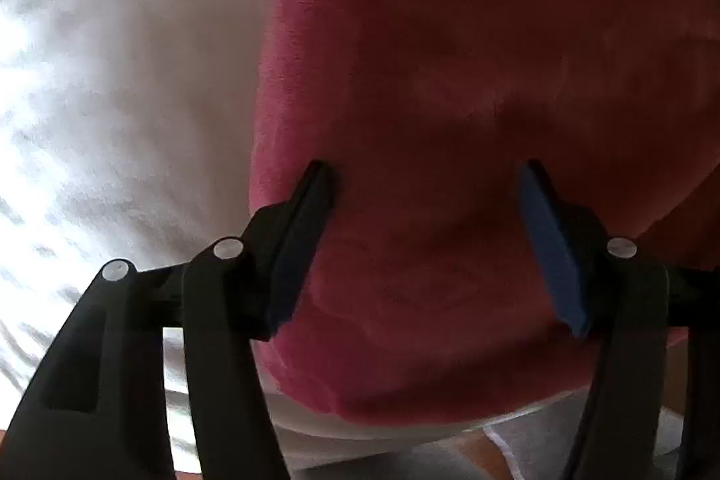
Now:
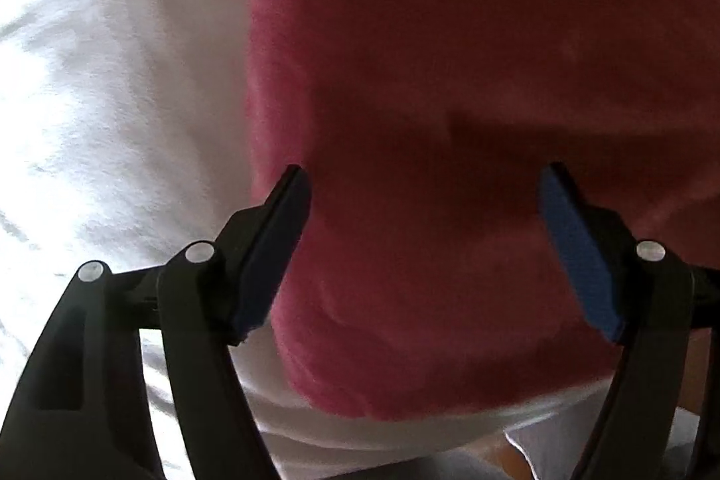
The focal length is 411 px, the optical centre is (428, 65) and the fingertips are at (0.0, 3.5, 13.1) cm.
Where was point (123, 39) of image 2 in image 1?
[122, 3]
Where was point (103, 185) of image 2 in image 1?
[92, 155]
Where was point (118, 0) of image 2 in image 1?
out of view
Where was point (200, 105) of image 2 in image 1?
[201, 73]
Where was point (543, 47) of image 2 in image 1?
[567, 35]
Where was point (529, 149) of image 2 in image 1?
[543, 147]
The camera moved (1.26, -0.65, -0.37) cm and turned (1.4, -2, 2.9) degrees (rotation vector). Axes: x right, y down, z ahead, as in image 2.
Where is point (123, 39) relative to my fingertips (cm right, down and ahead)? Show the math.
In image 1: (122, 3)
Lens distortion: too large to triangulate
Depth ≈ 18.8 cm
Right of the camera ≈ -17.6 cm
Down from the camera ≈ -1.5 cm
Offset = (right, down, depth) − fingertips = (-17.6, -1.5, 18.8) − (0.0, 3.5, 13.1) = (-17.6, -5.0, 5.7) cm
Between the fingers? no
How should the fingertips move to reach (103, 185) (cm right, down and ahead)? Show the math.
In image 1: (92, 155)
Lens distortion: too large to triangulate
Depth ≈ 17.3 cm
Right of the camera ≈ -18.7 cm
Down from the camera ≈ 6.9 cm
Offset = (right, down, depth) − fingertips = (-18.7, 6.9, 17.3) − (0.0, 3.5, 13.1) = (-18.7, 3.4, 4.2) cm
Between the fingers? no
